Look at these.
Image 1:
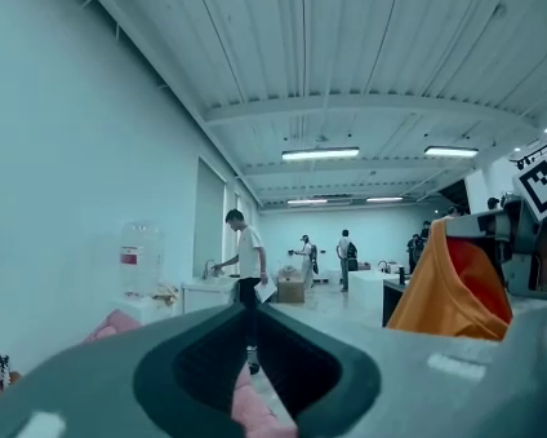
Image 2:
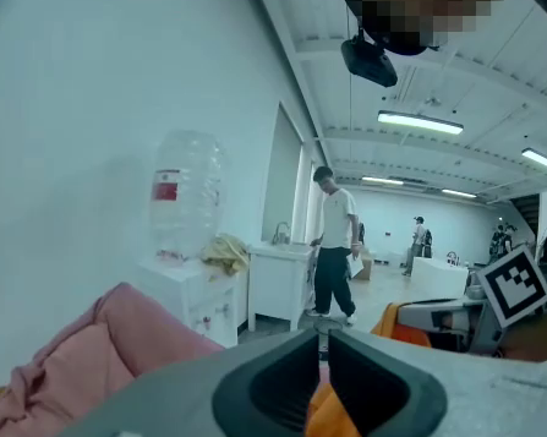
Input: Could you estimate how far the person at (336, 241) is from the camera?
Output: 1.61 metres
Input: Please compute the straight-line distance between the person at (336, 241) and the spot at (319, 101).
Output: 2.16 metres
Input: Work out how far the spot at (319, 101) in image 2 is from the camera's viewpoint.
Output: 2.48 metres
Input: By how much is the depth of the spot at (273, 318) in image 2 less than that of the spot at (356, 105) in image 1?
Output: 0.27 metres
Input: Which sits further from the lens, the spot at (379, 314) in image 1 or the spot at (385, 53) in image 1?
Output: The spot at (379, 314) in image 1
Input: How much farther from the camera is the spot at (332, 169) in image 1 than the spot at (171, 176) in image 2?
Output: 3.21 metres
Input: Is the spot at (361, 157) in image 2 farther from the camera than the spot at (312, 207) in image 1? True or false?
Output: False
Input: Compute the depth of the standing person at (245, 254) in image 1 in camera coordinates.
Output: 2.30 metres
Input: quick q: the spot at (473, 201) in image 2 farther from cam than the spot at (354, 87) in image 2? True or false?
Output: True
